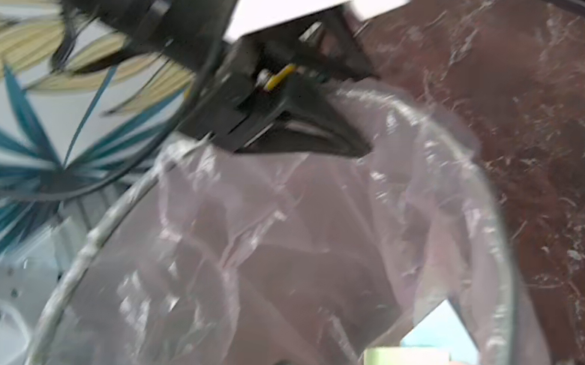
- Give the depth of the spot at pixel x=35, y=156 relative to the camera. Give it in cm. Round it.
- around 76 cm
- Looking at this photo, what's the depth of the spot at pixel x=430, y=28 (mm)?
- around 667 mm
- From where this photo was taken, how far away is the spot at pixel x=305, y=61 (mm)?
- around 321 mm
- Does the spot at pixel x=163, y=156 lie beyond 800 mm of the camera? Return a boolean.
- false
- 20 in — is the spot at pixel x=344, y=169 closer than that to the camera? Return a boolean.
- true
